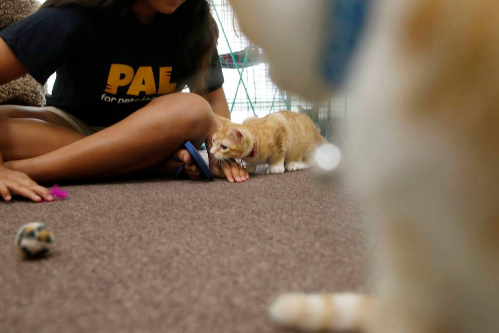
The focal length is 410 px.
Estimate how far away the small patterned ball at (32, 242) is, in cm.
52.7
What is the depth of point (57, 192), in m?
0.915
